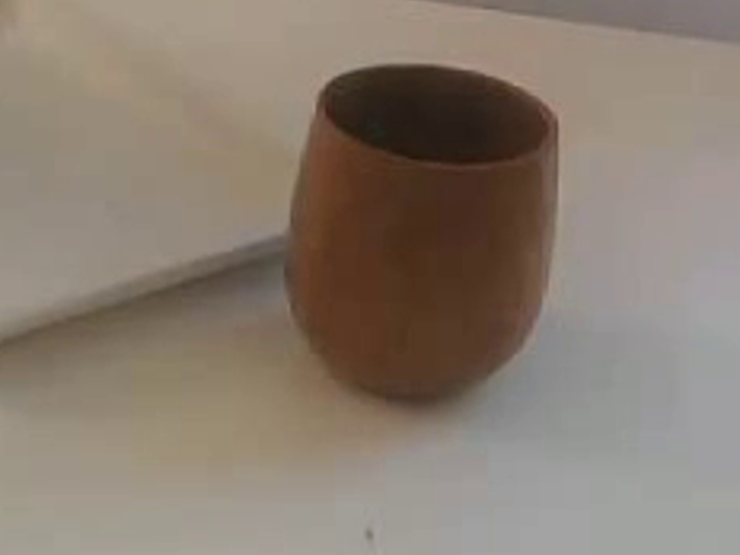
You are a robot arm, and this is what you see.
Please tell me the depth of the brown wooden cup as seen from the camera. Measure in cm. No need to be exact. Return JSON.
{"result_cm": 40}
Determine the physical width of the brown wooden cup. Measure in cm. No need to be exact. Return JSON.
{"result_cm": 7}
